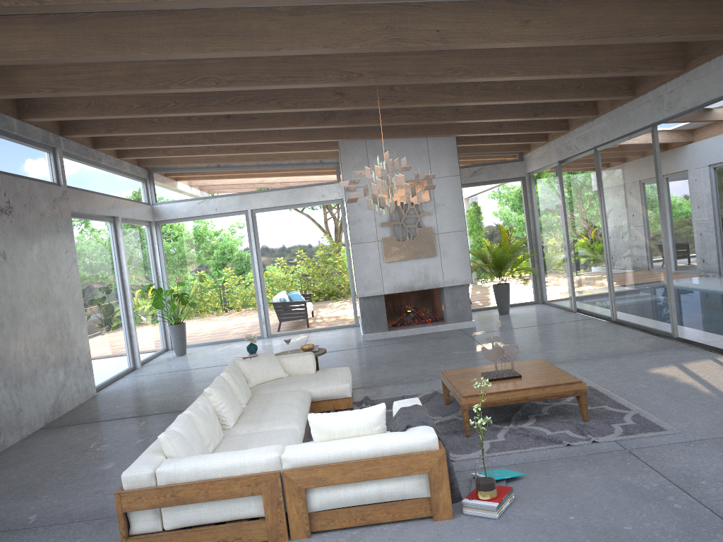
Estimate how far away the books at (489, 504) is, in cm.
383.5
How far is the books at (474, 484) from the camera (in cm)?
412.4
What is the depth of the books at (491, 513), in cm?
383.2
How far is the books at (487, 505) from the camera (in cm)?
384.5
